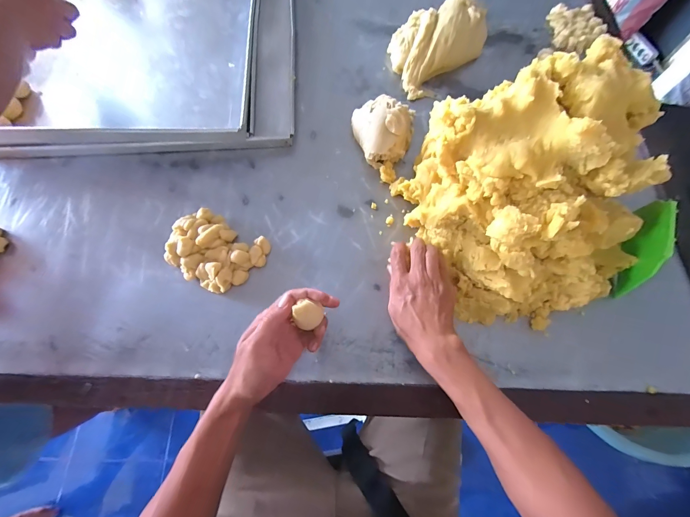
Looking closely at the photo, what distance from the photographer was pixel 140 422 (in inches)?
43.26

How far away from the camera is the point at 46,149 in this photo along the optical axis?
0.48 metres

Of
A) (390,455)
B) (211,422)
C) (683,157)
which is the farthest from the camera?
(683,157)

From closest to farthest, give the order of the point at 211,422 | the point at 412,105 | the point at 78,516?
1. the point at 211,422
2. the point at 412,105
3. the point at 78,516

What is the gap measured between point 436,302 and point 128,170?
51.1 centimetres

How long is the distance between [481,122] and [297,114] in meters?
0.32

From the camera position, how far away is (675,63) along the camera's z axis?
1394 mm

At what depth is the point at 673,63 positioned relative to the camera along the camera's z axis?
4.610 feet

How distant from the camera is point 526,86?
321 mm

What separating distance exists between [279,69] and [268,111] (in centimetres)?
10.9

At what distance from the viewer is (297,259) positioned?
44.6cm

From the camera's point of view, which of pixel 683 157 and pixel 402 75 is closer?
pixel 402 75

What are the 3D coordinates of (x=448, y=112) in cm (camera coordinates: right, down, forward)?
(11.5, -16.3, 34.2)

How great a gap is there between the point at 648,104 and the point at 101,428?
5.020 feet

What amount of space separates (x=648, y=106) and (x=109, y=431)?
5.031 ft

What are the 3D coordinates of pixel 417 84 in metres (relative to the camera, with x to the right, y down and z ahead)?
(0.131, -0.311, 0.548)

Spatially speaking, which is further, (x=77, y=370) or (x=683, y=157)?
(x=683, y=157)

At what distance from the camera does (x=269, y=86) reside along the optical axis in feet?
1.85

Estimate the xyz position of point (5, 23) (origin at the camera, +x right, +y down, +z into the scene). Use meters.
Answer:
(-0.396, -0.274, 0.358)

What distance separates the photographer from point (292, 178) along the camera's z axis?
493 millimetres

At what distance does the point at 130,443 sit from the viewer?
108.0 cm

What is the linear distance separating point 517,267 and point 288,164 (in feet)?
1.21

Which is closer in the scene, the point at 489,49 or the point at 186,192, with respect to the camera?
the point at 186,192
